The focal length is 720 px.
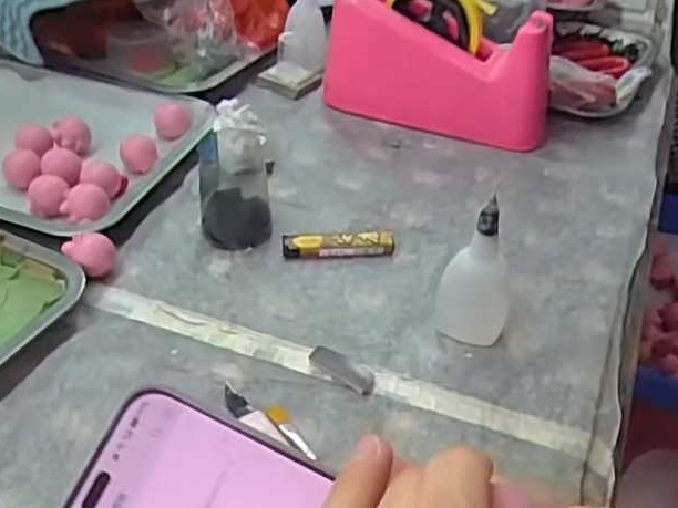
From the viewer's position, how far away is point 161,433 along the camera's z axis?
0.729ft

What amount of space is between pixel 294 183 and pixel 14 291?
23.0 centimetres

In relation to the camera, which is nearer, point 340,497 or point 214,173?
point 340,497

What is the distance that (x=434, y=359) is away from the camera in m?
0.447

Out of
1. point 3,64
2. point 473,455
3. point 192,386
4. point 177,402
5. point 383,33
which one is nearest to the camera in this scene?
point 473,455

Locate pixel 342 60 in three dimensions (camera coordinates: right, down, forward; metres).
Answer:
(0.004, -0.181, 0.689)

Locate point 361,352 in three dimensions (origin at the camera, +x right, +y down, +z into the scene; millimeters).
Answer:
(15, 63, 453)

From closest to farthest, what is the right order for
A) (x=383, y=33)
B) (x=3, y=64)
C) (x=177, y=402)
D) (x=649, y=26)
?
1. (x=177, y=402)
2. (x=383, y=33)
3. (x=3, y=64)
4. (x=649, y=26)

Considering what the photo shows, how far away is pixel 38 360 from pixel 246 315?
131 millimetres

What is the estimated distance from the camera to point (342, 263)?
0.522 m

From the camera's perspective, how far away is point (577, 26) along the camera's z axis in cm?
80.8

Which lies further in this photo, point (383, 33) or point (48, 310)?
point (383, 33)

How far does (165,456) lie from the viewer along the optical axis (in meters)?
0.220

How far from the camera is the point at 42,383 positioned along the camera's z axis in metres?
0.420

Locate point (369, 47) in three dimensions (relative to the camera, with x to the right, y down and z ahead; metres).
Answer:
(0.028, -0.185, 0.662)

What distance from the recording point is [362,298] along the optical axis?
19.45 inches

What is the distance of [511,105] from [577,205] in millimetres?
136

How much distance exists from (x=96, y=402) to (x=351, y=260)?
202 millimetres

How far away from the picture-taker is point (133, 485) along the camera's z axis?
21.4 centimetres

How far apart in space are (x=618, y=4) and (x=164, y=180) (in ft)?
2.228

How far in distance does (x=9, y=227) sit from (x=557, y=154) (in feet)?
1.467

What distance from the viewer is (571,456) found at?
39.2cm

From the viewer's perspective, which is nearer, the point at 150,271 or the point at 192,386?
the point at 192,386
